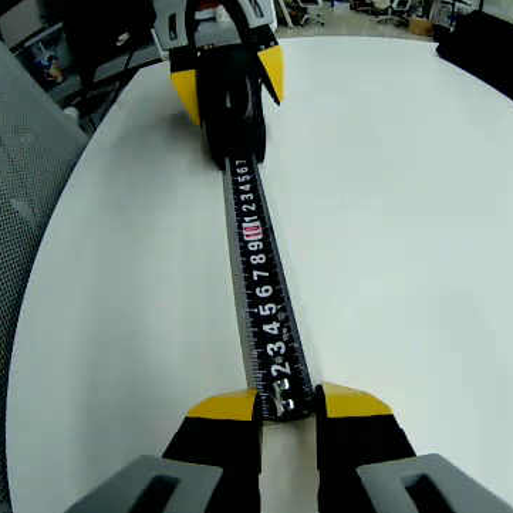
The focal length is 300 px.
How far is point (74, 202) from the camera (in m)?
0.223
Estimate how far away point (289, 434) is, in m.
0.115
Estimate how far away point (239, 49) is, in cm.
18.6
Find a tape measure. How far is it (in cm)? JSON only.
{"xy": [270, 331], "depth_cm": 13.7}
